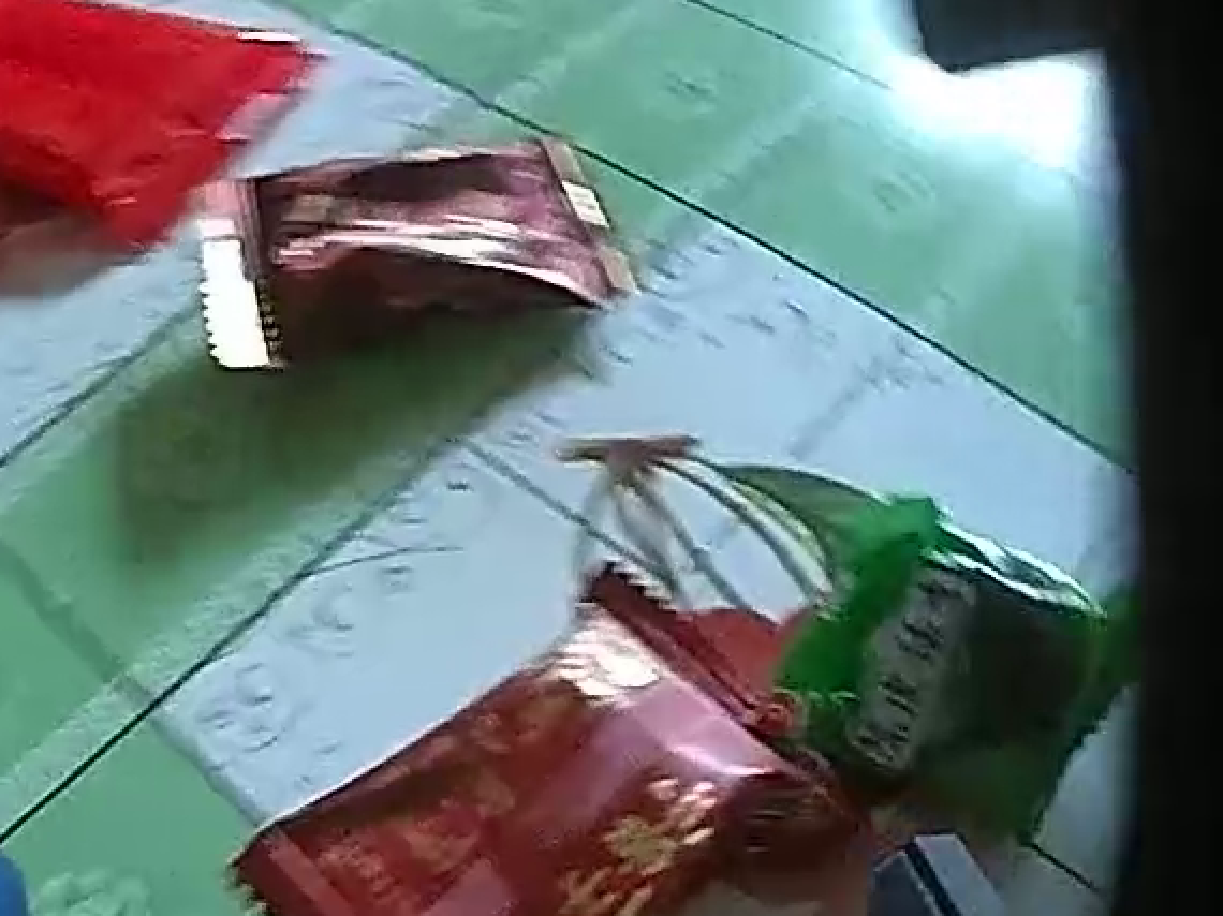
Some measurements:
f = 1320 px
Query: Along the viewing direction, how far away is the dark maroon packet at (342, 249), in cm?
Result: Roughly 22.0 centimeters from the viewpoint.
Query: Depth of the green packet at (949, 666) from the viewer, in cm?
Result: I'd say 16.7 centimeters.
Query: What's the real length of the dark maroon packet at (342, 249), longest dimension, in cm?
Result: 7.4 centimeters or so.
